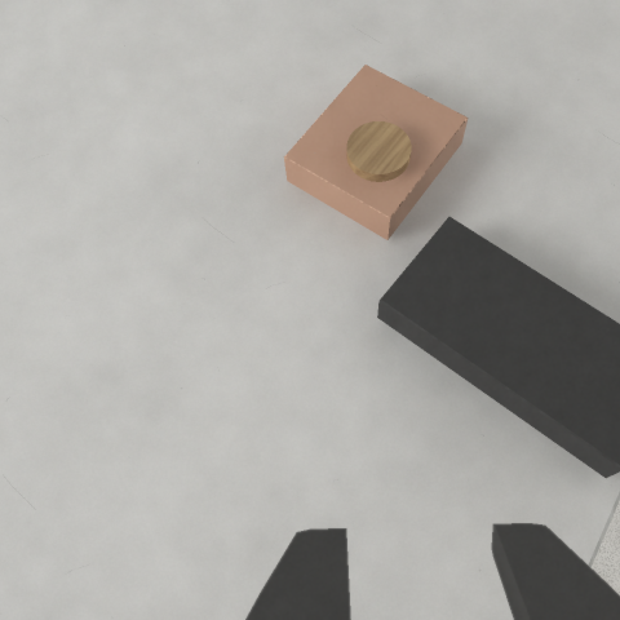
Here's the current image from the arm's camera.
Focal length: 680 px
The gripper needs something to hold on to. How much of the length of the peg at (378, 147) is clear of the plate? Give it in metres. 0.007 m
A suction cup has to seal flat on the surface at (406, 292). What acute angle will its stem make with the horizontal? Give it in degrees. 90 deg
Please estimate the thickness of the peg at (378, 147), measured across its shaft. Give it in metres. 0.033 m
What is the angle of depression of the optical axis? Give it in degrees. 66 deg
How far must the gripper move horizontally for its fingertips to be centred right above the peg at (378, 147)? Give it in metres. 0.207 m
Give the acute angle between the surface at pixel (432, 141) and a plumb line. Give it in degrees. 90 deg
